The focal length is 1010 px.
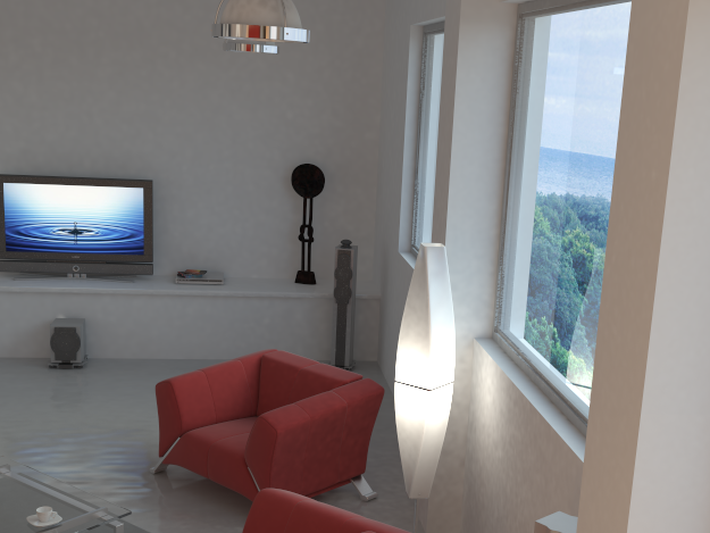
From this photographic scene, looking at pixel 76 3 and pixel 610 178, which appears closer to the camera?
pixel 610 178

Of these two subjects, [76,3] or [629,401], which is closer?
[629,401]

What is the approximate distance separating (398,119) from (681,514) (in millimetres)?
6037

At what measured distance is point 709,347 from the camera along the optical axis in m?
2.76

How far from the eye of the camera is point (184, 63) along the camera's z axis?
9.35 metres

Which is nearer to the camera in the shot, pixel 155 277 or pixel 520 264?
pixel 520 264

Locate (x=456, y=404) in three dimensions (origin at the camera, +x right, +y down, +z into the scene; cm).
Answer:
(58, 78, 568)

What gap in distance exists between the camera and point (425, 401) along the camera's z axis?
5132 mm

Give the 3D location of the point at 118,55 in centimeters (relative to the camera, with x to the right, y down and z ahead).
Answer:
(-211, -188, 927)

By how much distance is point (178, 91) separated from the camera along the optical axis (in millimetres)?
9390

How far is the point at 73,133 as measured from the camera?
9.36 metres

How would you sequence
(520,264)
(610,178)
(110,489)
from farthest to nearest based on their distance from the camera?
1. (110,489)
2. (520,264)
3. (610,178)

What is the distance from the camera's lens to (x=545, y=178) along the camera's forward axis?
4.81m

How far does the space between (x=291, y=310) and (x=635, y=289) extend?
658 cm

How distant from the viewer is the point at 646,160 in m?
2.80

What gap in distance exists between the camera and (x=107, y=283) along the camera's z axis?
922 cm

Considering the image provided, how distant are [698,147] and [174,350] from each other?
7138 millimetres

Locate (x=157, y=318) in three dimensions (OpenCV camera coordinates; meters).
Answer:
(-1.77, 0.47, 9.15)

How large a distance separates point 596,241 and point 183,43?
611cm

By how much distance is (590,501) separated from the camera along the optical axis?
124 inches

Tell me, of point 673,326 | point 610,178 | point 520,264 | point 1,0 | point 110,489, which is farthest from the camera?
point 1,0

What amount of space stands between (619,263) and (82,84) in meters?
7.27

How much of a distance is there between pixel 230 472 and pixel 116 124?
4.48 meters
